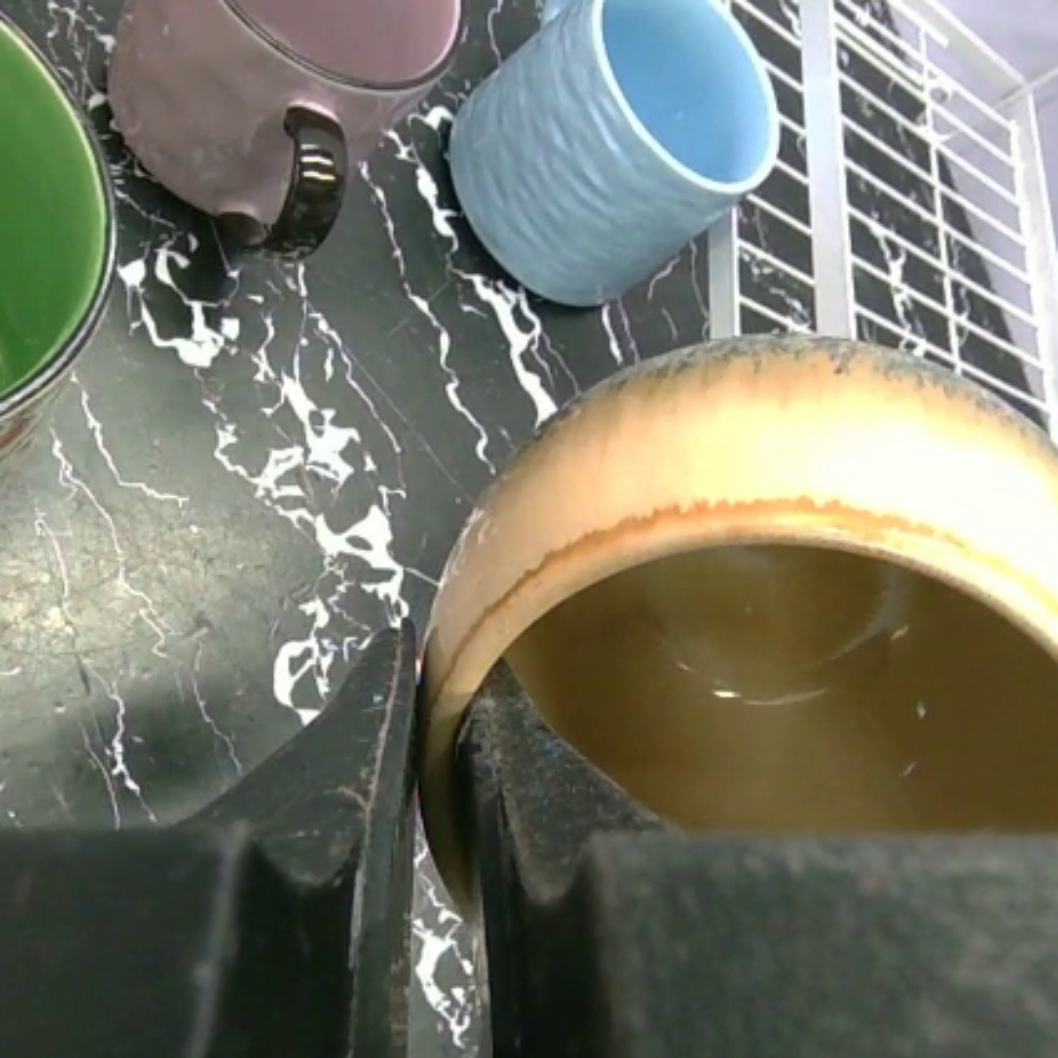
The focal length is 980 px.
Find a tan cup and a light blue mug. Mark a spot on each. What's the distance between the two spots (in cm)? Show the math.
Tan cup: pixel (790, 576), depth ≈ 17.6 cm
Light blue mug: pixel (618, 133), depth ≈ 32.2 cm
Difference across the image ≈ 14.2 cm
Depth difference = 32.2 − 17.6 = 14.6 cm
Distance = √(difference across the image² + depth difference²) = √(14.2² + 14.6²) = 20.4 cm
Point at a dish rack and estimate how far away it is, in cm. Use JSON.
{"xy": [897, 227], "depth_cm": 56.4}
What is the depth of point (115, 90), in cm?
30.3
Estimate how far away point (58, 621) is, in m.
0.271
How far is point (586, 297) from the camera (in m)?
0.395
